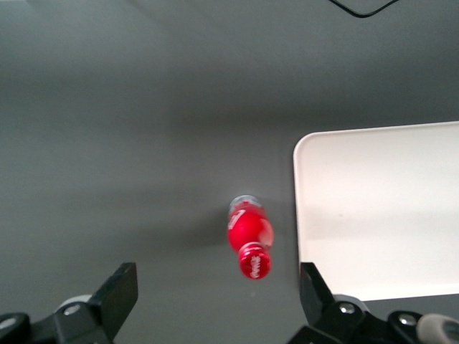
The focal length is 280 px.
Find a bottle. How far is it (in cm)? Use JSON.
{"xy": [251, 234], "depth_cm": 28.6}
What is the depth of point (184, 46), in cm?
39.9
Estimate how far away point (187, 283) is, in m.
0.43
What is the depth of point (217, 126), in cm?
41.0
